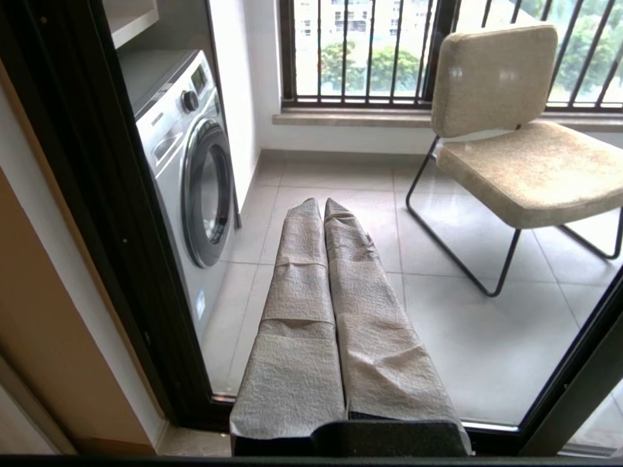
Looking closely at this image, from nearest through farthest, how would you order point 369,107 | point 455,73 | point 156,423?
point 156,423 < point 455,73 < point 369,107

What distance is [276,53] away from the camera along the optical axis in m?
1.936

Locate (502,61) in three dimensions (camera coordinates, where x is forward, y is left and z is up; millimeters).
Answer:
(1604, -701, 632)

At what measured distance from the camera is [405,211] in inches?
76.74

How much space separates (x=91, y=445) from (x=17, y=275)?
2.194 feet

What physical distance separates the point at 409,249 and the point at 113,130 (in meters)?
1.342

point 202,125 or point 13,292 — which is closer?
point 13,292

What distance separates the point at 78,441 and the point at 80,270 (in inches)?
25.69

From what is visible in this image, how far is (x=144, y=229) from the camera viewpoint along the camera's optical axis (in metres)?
0.789

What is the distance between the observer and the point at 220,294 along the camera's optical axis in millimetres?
1567

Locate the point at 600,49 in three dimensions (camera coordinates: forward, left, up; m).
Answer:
(1.948, -1.271, 0.811)

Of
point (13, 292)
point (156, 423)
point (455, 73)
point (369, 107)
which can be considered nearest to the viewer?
point (13, 292)

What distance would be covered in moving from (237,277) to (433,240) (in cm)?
83.0

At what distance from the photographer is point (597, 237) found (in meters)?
1.801

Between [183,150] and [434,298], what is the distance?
1.031 meters

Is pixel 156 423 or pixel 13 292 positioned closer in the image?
pixel 13 292

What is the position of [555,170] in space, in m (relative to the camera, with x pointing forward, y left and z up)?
(1.540, -0.859, 0.218)

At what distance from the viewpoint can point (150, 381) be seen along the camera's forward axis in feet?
3.409

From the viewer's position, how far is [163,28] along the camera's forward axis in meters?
1.331

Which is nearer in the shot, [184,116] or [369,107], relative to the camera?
[184,116]

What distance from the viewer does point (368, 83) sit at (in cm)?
210.4

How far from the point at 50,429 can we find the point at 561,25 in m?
2.407

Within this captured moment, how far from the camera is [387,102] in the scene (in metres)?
2.138
